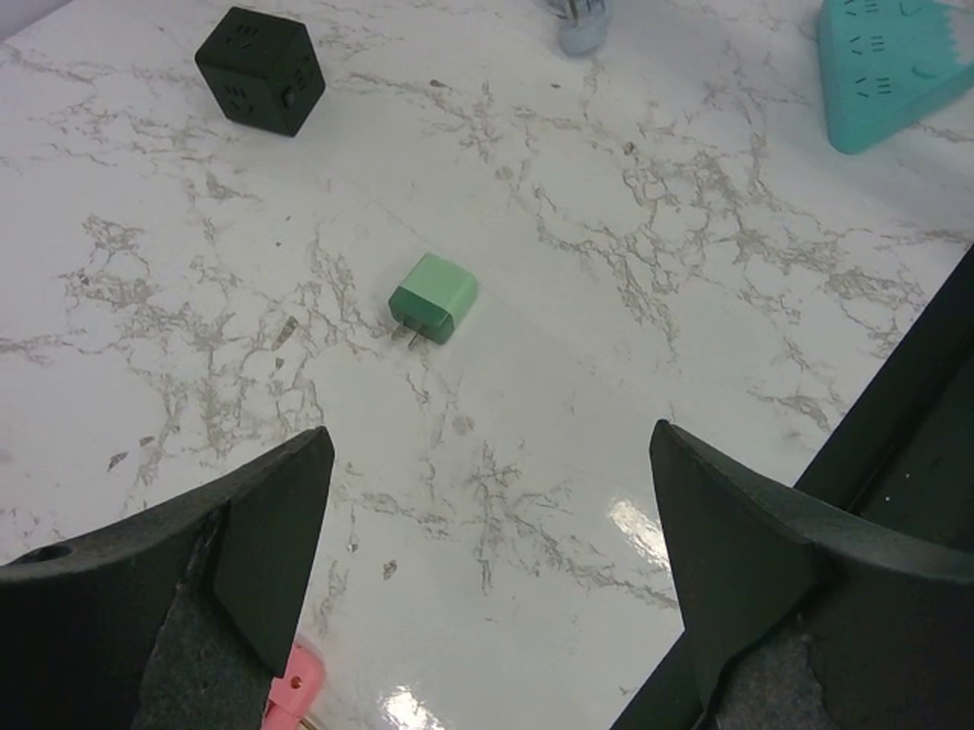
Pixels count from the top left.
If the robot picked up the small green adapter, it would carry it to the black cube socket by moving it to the left in the frame.
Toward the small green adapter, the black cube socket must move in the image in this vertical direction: down.
